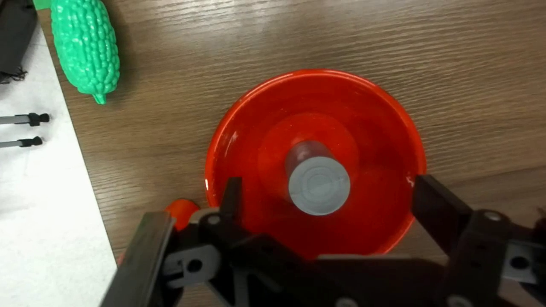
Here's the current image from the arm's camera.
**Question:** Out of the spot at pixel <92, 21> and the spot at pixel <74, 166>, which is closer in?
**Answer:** The spot at pixel <92, 21>

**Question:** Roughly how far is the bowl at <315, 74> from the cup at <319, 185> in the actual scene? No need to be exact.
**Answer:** 3 inches

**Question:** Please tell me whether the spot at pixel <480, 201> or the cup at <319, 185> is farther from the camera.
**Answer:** The spot at pixel <480, 201>

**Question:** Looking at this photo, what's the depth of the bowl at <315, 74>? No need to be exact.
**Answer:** 8 inches

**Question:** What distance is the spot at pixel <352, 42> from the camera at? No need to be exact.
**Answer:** 10 inches

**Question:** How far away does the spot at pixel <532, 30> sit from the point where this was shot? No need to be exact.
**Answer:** 10 inches

